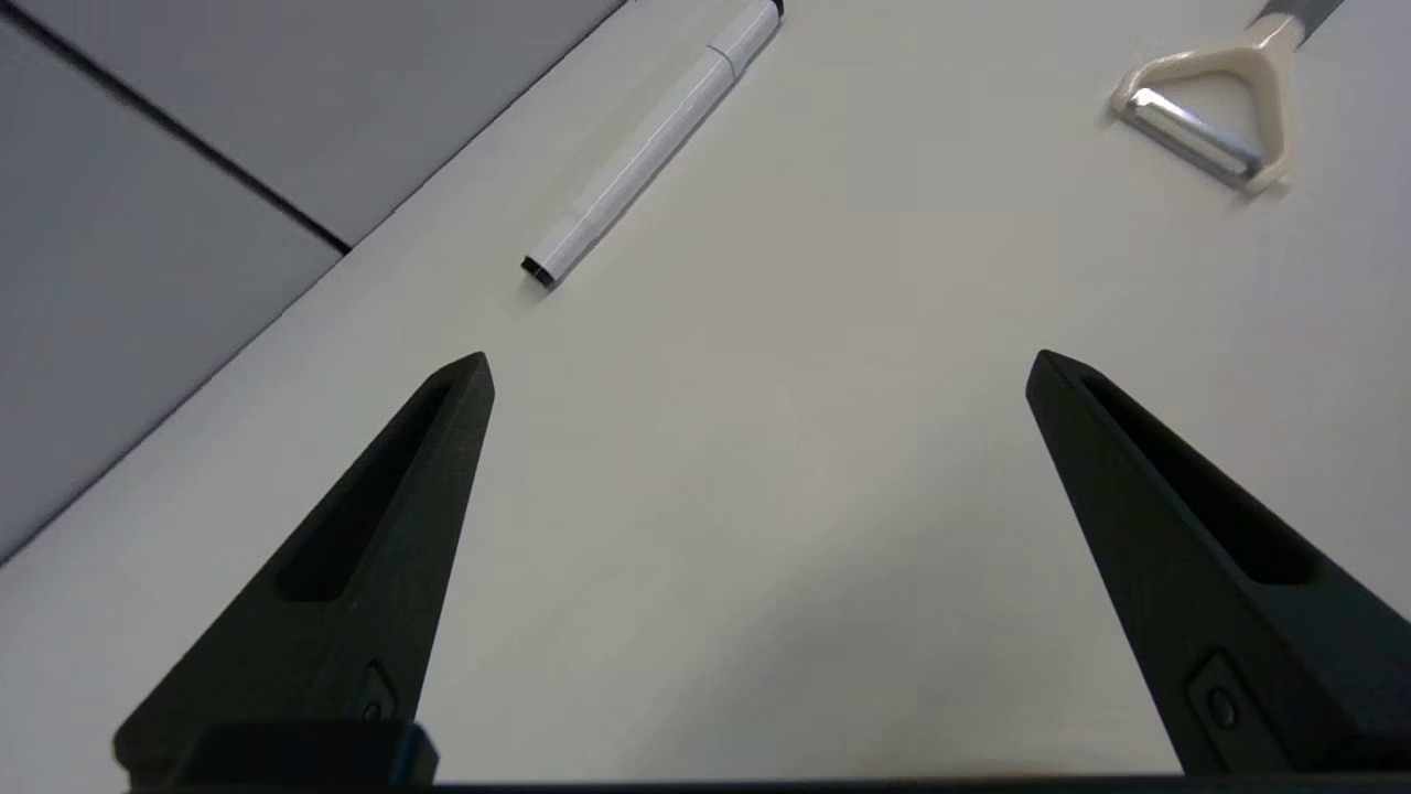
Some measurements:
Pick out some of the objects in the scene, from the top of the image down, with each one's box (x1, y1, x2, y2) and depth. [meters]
- white marker pen: [521, 0, 783, 287]; 0.279 m
- white vegetable peeler: [1110, 0, 1343, 194]; 0.264 m

